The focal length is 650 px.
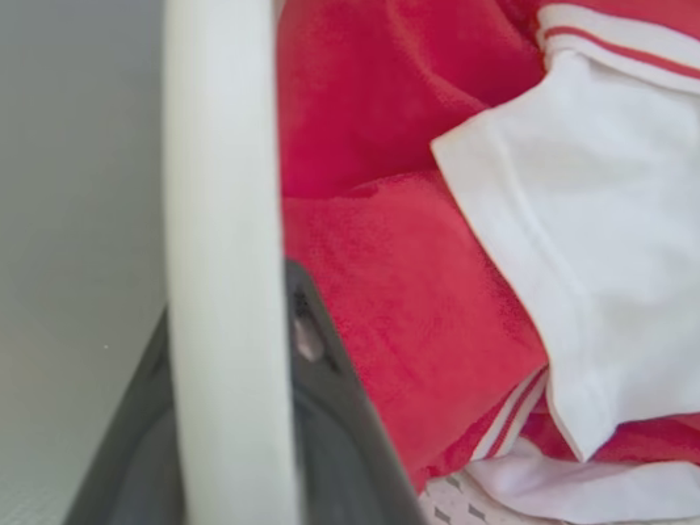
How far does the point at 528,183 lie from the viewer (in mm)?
161

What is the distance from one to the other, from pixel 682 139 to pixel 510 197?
4.4cm

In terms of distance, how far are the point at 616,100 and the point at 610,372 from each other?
7.0 cm

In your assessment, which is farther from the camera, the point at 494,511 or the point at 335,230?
the point at 494,511

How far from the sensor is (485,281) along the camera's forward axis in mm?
162

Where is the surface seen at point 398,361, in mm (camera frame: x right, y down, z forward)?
(10, 22, 150)

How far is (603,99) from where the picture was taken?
0.529ft

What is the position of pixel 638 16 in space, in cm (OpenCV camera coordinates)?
(6.8, -5.9, 16.6)

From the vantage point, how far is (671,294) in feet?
0.586

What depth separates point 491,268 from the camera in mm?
163

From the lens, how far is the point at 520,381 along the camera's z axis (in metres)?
0.171

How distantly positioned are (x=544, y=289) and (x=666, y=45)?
0.212ft

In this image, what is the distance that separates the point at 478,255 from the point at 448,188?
1.8cm

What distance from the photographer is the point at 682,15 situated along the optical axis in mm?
171

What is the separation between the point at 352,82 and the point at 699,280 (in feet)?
0.332

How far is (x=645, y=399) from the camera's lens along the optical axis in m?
0.190

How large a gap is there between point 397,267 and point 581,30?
7.1cm

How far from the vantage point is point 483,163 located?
0.158m

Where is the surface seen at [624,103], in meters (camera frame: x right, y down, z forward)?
(0.063, -0.038, 0.163)
